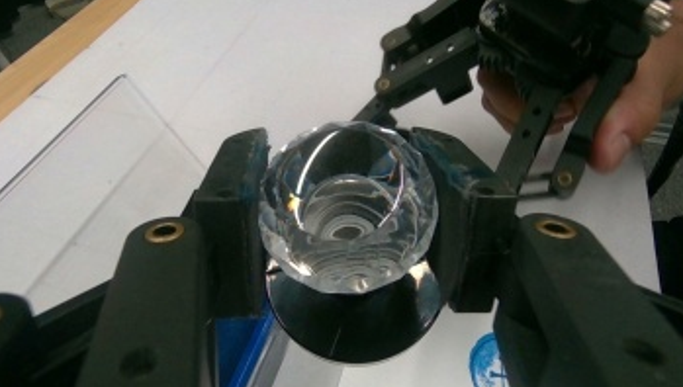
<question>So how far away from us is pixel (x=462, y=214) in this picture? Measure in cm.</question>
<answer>8.2 centimeters.</answer>
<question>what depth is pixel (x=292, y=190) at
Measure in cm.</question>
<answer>Somewhere near 8.8 centimeters.</answer>
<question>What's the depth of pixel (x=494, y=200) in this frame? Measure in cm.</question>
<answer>Somewhere near 7.9 centimeters.</answer>
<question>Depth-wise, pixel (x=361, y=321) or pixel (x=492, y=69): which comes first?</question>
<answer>The nearer one is pixel (x=361, y=321).</answer>
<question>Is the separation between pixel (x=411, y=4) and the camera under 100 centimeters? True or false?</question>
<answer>True.</answer>
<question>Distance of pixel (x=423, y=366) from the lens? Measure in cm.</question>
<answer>Around 21.6 centimeters.</answer>
